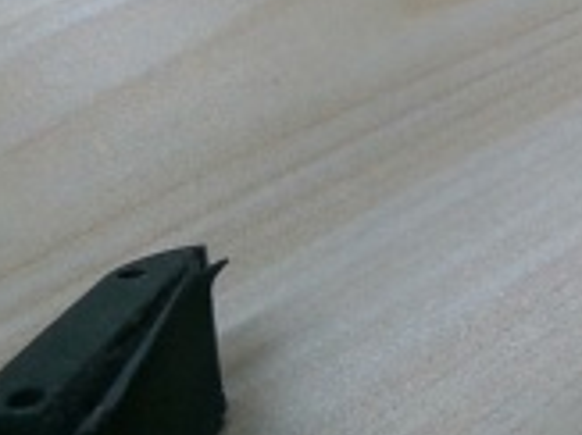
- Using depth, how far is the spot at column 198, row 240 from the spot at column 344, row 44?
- Roughly 42 mm.
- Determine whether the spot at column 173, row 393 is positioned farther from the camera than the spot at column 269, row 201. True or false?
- False.
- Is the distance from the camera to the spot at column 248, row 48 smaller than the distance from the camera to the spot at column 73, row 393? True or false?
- False.
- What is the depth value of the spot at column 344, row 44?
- Roughly 132 mm.
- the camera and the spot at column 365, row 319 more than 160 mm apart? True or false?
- False.
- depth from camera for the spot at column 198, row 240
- Roughly 119 mm.
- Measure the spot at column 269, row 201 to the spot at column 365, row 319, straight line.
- Roughly 24 mm.
